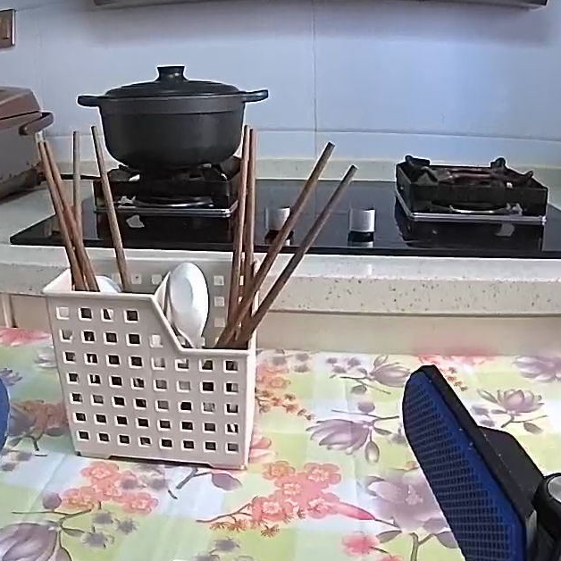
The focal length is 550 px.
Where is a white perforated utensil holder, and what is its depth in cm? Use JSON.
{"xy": [141, 397], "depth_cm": 38.8}
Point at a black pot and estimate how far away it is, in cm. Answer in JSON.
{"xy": [166, 122], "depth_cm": 76.8}
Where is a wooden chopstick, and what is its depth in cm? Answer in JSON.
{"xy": [250, 320], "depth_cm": 38.5}
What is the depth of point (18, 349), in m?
0.606
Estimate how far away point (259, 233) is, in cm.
69.5
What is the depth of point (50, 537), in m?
0.322
